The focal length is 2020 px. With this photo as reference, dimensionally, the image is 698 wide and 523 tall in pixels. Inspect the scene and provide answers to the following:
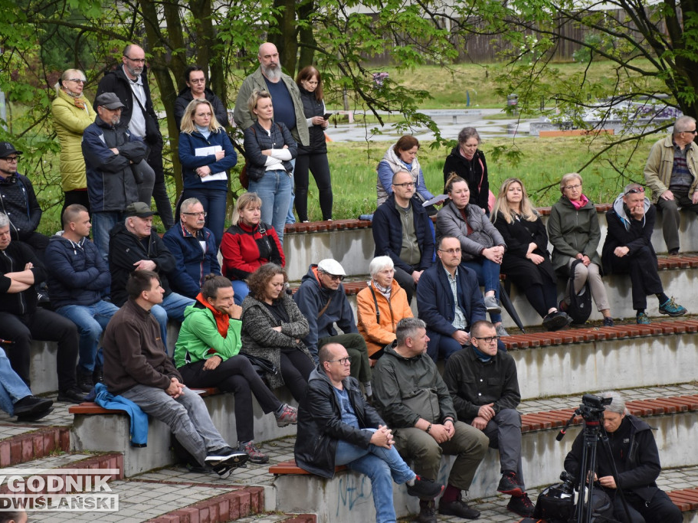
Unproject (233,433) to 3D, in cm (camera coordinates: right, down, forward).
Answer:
(-98, 146, 1711)

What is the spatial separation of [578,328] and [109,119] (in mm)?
6123

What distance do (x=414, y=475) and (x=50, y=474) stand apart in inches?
112

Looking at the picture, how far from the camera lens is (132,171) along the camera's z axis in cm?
1950

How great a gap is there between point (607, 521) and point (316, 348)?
142 inches

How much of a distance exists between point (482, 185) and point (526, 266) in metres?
1.43

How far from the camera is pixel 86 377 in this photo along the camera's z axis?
57.2 feet

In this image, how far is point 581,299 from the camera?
22231mm

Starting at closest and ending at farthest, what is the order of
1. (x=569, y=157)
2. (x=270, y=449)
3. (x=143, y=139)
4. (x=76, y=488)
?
(x=76, y=488) < (x=270, y=449) < (x=143, y=139) < (x=569, y=157)

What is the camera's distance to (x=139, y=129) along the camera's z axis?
2102 centimetres

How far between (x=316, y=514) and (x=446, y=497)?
2.09 meters

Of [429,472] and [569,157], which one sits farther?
[569,157]

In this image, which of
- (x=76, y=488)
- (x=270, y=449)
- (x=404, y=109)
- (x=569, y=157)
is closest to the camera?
(x=76, y=488)

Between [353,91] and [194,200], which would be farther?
[353,91]

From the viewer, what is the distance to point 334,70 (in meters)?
29.8

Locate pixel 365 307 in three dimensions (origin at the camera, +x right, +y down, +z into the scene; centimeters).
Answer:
(15, 42, 1848)

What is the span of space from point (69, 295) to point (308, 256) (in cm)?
634

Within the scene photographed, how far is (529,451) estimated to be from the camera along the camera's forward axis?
1834 cm

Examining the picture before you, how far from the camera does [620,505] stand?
51.6 ft

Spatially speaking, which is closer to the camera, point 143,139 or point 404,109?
point 143,139

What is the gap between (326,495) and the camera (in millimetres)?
14844

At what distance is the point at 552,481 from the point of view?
18748mm

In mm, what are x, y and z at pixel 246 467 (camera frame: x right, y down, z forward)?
(-819, 1644, 16142)
